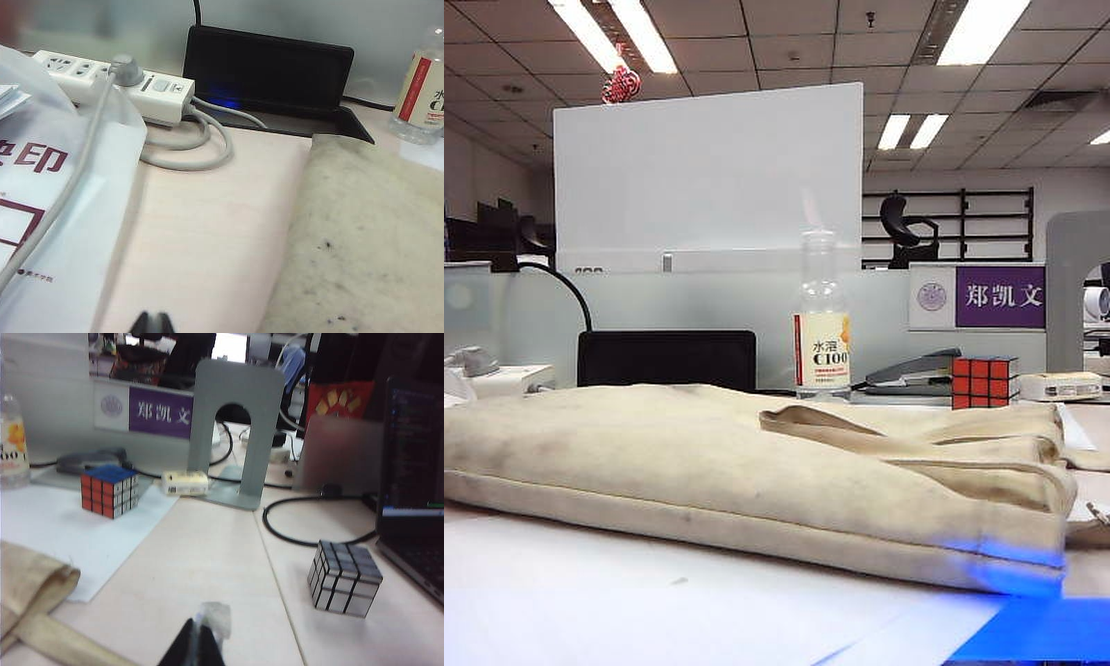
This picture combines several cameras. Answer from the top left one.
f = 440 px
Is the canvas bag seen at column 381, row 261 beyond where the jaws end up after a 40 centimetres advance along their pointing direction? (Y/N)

N

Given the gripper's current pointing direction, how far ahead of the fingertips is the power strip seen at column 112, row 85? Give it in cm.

Roughly 38.1 centimetres

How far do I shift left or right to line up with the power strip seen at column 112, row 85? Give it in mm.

Left: 86 millimetres

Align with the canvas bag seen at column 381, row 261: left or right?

Right

